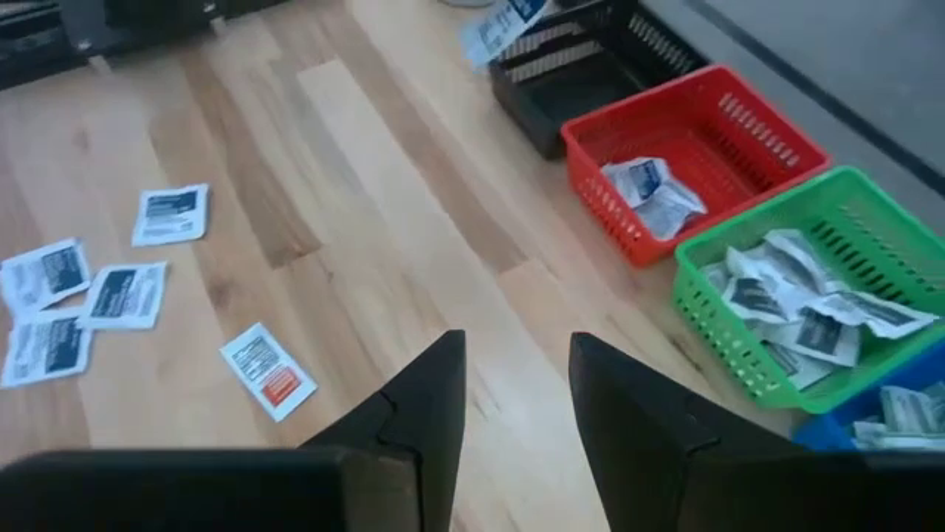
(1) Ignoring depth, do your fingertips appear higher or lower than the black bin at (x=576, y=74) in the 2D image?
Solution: Lower.
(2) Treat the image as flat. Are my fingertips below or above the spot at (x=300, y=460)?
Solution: Above.
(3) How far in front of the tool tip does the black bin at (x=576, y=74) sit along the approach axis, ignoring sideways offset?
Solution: ~37.5 centimetres.
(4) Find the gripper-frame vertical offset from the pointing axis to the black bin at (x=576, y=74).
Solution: Up: 6.6 centimetres.
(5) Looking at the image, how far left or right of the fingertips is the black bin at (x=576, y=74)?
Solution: Right: 8.3 centimetres.
